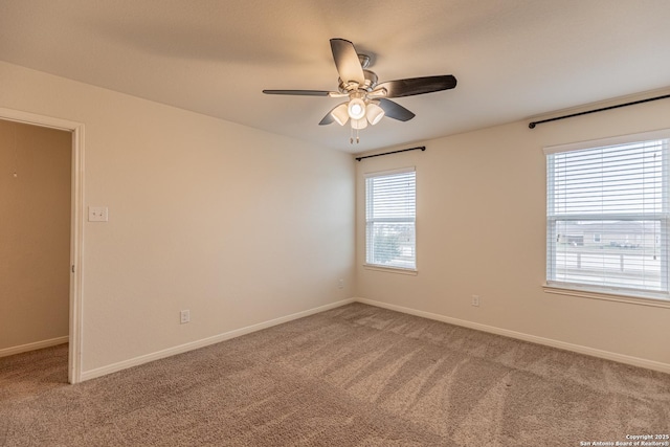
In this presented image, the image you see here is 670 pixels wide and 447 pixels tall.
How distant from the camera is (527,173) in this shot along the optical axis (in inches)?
132

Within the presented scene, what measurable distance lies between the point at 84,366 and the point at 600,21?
4.30 metres

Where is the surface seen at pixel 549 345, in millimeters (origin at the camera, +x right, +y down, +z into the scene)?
(2208, 1263, 3207)

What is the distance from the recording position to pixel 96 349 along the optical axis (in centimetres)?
259

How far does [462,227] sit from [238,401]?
3.08m

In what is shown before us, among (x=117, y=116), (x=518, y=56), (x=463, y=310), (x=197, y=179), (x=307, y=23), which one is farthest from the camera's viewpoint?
(x=463, y=310)

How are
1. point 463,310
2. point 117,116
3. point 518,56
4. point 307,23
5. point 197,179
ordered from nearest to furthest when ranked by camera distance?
point 307,23
point 518,56
point 117,116
point 197,179
point 463,310

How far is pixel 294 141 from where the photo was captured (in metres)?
4.13

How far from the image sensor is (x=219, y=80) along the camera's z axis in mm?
2492

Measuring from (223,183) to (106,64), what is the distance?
1.45 metres

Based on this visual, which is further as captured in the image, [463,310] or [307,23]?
[463,310]

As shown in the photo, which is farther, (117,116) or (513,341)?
(513,341)

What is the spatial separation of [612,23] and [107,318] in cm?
414

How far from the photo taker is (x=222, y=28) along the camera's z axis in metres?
1.85

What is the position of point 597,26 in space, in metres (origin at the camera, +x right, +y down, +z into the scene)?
(1.54, -1.15, 1.82)

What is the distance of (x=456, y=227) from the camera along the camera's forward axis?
3938 mm

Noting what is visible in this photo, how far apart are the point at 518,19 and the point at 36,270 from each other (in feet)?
15.6

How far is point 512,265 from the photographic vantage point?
11.4 ft

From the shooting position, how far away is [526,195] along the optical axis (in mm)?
3375

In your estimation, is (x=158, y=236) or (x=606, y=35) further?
(x=158, y=236)

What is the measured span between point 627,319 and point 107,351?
459cm

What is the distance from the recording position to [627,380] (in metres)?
2.50

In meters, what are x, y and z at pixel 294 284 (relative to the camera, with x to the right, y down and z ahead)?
(-0.54, 0.81, 4.16)
